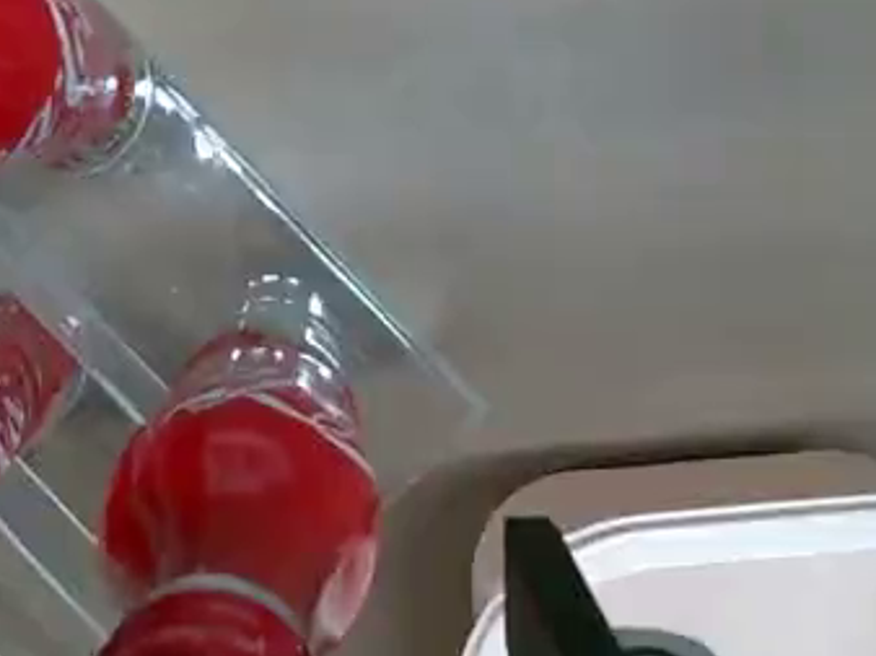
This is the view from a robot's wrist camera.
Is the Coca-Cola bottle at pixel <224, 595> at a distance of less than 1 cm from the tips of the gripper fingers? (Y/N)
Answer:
N.
